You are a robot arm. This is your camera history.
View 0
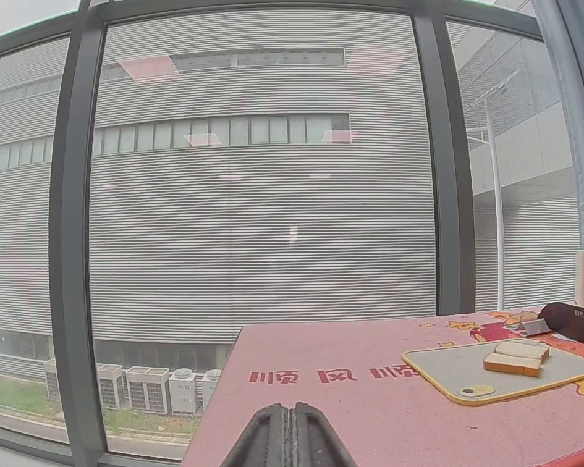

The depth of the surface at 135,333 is 46 inches.
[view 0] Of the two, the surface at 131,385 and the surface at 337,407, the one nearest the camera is the surface at 337,407.
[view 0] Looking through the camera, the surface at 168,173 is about 47 inches away.
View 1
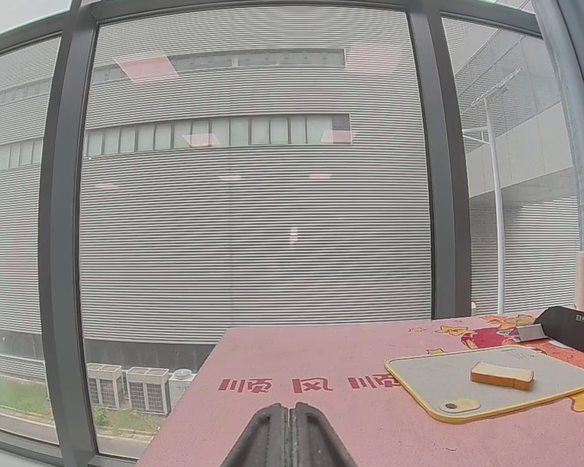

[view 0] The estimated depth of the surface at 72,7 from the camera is 46 inches.
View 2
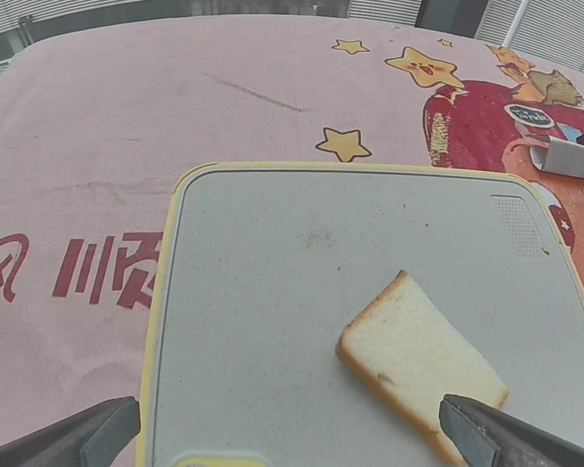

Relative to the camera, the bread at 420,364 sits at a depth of 5 inches.
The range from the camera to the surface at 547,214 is 8 inches.
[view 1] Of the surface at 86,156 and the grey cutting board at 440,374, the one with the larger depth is the surface at 86,156.
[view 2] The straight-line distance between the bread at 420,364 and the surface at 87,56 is 16 inches.
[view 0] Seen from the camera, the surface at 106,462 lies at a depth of 41 inches.
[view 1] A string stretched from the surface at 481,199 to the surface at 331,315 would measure 28 inches.
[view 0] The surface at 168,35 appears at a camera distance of 48 inches.
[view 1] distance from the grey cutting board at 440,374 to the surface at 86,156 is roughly 55 inches
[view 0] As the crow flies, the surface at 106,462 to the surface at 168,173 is 49 inches.
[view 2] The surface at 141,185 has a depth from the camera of 8 inches.
